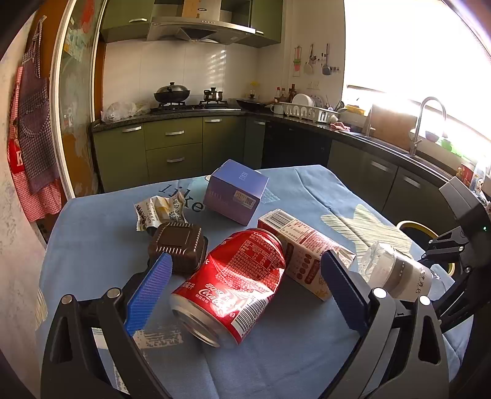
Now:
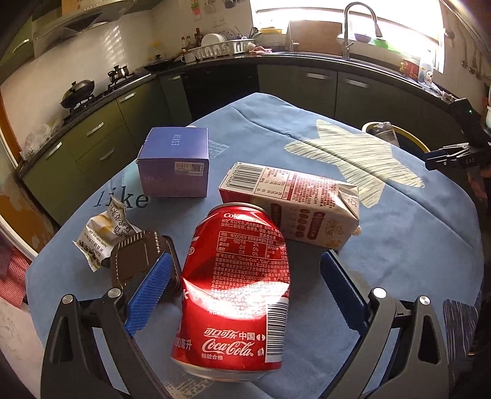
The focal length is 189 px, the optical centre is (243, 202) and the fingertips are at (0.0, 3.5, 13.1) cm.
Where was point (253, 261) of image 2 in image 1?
[258, 267]
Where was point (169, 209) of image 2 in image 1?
[216, 220]
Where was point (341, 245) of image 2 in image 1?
[327, 297]
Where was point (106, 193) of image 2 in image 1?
[173, 187]
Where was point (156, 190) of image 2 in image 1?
[213, 204]
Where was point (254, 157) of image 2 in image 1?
[293, 213]
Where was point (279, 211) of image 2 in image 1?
[291, 251]
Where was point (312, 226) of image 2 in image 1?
[310, 272]
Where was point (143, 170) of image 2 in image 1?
[211, 185]
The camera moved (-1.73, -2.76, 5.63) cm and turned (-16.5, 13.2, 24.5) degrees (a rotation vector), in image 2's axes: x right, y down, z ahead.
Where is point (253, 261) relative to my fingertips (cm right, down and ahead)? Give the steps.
In image 1: (258, 267)
Lens distortion: small
Corrected for the turn = (258, 267) rotated by (16.5, -13.2, -24.5) degrees = (229, 209)
Disparity in y = 209 − 261 = -52 px
Pixels from centre = 209 − 202 = 7 px
Depth = (focal length × move down − pixels from centre × move ahead) ÷ disparity = (189 × (-2.76) − 7 × 5.63) ÷ (-52) = (-521.64 − 39.41) ÷ (-52) = -561.05 ÷ (-52) = 10.8 cm
Right of the camera = (x − centre x) × depth ÷ focal length = (253 − 243) × 10.8 ÷ 189 = 0.6 cm
Down from the camera = (y − centre y) × depth ÷ focal length = (261 − 202) × 10.8 ÷ 189 = 3.4 cm
From the fingertips = (right, down, depth) − fingertips = (0.6, 3.4, 10.8) − (0.0, 3.5, 13.1) = (0.6, -0.1, -2.3) cm
Would the fingertips close on that exact spot? yes
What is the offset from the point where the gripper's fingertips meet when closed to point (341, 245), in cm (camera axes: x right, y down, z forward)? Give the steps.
In image 1: (327, 297)
Lens distortion: too large to triangulate
Depth by eye ≈ 14.9 cm
Right of the camera ≈ 8.7 cm
Down from the camera ≈ 3.8 cm
From the fingertips = (right, down, depth) − fingertips = (8.7, 3.8, 14.9) − (0.0, 3.5, 13.1) = (8.7, 0.3, 1.8) cm
Would the fingertips close on that exact spot? no
